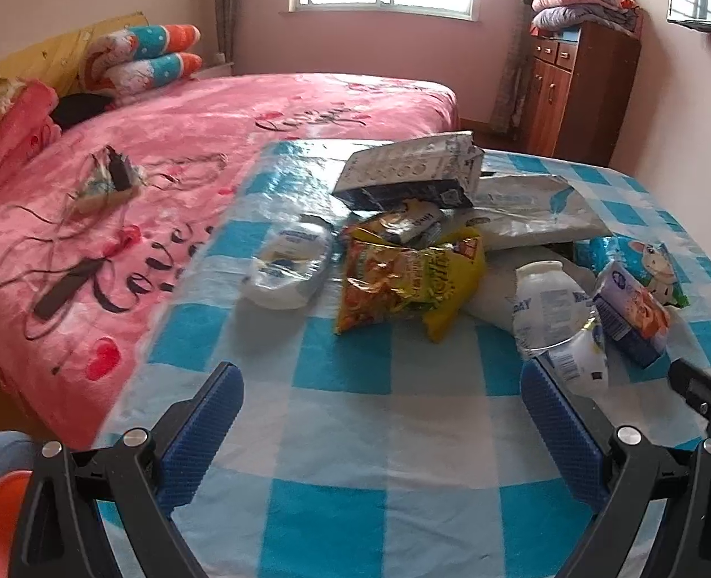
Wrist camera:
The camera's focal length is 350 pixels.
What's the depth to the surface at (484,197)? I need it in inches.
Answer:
approximately 10 in
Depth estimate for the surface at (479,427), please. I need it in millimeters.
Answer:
approximately 172 mm
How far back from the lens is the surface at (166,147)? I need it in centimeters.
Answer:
approximately 77 cm
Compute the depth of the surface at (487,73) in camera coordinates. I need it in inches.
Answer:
approximately 80 in
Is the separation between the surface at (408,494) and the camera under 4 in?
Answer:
no
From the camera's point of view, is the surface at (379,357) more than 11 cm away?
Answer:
yes
